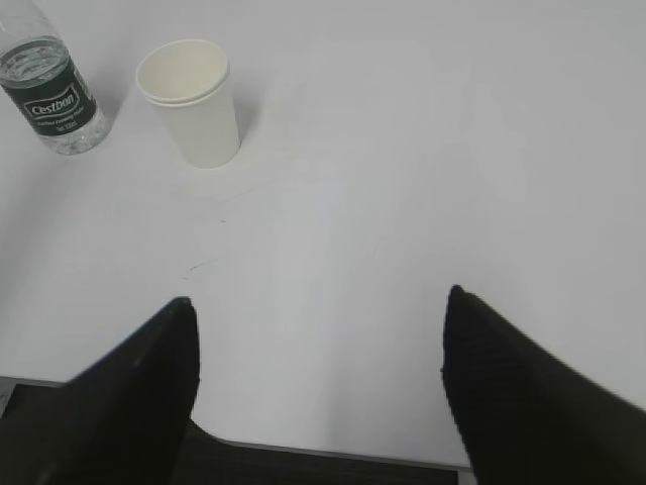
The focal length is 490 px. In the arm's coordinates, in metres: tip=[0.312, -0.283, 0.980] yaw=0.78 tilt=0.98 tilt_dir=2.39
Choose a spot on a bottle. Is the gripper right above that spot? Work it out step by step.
Bottle: at (50, 91)
Going straight down, the gripper lands at: (336, 452)
Gap right in the image ≈ -0.224 m
Gap up in the image ≈ 0.267 m
Image right, in the arm's axes = (cos(yaw), sin(yaw)) = (cos(0.78), sin(0.78)) = (0.711, 0.703)
Image up, in the arm's axes = (-sin(yaw), cos(yaw)) = (-0.703, 0.711)
Move = gap right × image right + gap up × image up = -0.224 × (0.711, 0.703) + 0.267 × (-0.703, 0.711) = (-0.347, 0.032) m
Goal = tip + move = (0.312, -0.283) + (-0.347, 0.032) = (-0.035, -0.251) m
Length of the move = √((-0.347)² + 0.032²) = 0.348 m
Lined up (within 0.02 m)? 0.348 ≥ 0.02, so no
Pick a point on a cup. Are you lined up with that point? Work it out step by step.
Cup: at (192, 101)
Going straight down, the gripper lands at: (336, 452)
Gap right in the image ≈ -0.099 m
Gap up in the image ≈ 0.229 m
Image right, in the arm's axes = (cos(yaw), sin(yaw)) = (cos(0.78), sin(0.78)) = (0.711, 0.703)
Image up, in the arm's axes = (-sin(yaw), cos(yaw)) = (-0.703, 0.711)
Move = gap right × image right + gap up × image up = -0.099 × (0.711, 0.703) + 0.229 × (-0.703, 0.711) = (-0.231, 0.093) m
Goal = tip + move = (0.312, -0.283) + (-0.231, 0.093) = (0.081, -0.190) m
Length of the move = √((-0.231)² + 0.093²) = 0.249 m
Lined up (within 0.02 m)? 0.249 ≥ 0.02, so no
